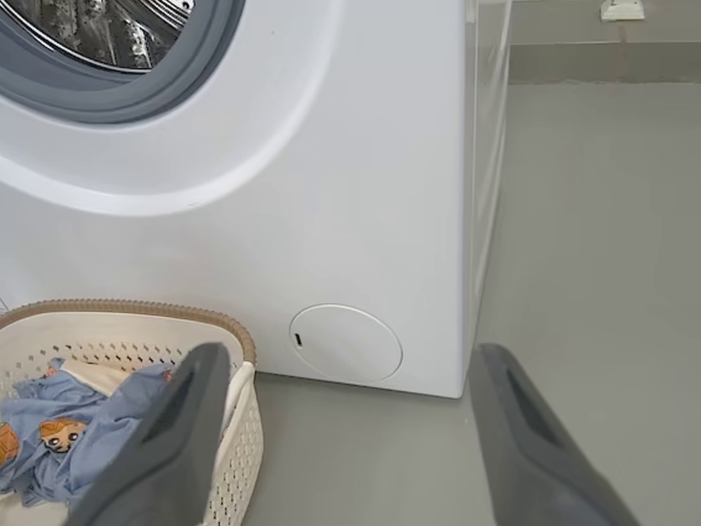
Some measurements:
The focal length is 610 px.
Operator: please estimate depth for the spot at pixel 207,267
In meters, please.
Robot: 0.539 meters
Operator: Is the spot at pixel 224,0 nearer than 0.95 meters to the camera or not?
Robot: Yep
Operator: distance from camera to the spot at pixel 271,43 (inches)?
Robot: 15.8 inches
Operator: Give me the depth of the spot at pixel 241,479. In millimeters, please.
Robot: 484 millimeters
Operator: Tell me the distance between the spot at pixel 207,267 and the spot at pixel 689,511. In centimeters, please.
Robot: 43.8 centimeters
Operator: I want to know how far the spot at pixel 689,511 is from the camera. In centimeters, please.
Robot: 48.6 centimeters
